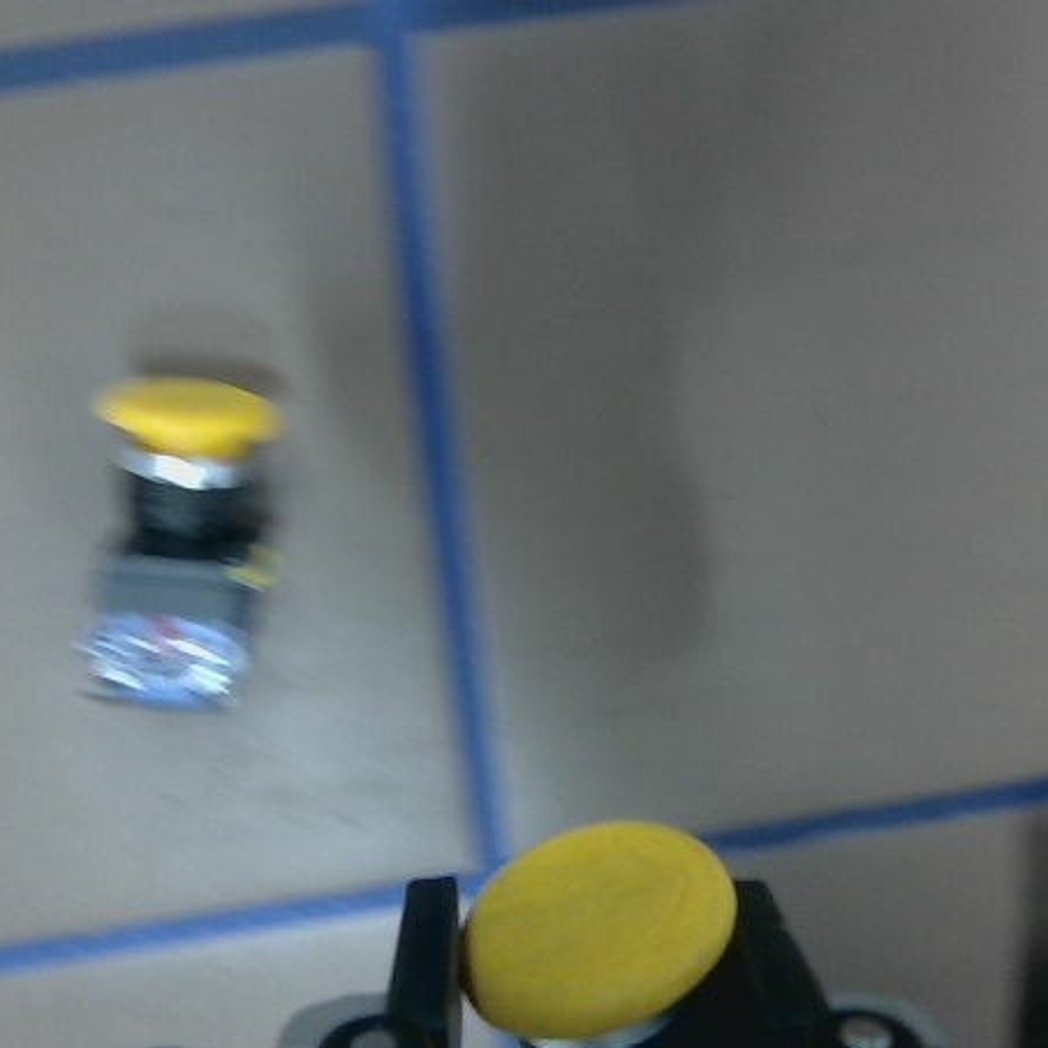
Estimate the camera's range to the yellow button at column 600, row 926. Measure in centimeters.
Estimated at 13.6 cm.

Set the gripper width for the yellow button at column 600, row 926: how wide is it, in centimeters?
Approximately 3.6 cm.

